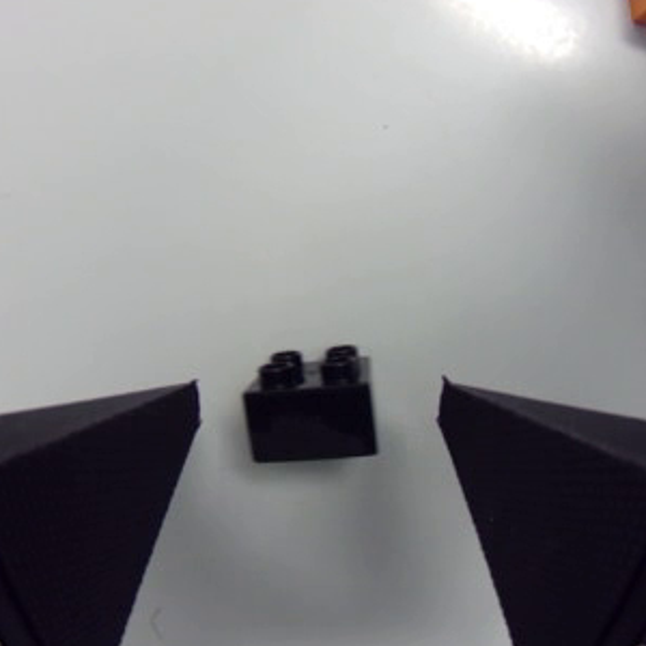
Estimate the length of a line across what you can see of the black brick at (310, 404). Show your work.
Real size ≈ 3.2 cm
Endpoints: (246, 411), (370, 399)
Apparent size = √((370 - 246)² + (411 - 399)²) = 125 px
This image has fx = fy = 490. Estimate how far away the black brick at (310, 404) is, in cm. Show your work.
Distance from the camera = focal length × real size / apparent size = 490 × 3.2 / 125 = 12.5 cm
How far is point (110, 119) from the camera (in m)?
0.150
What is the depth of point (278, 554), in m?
0.148
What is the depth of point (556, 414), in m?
0.077
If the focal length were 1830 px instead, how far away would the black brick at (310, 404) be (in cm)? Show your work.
Distance from the camera = focal length × real size / apparent size = 1830 × 3.2 / 125 = 46.8 cm
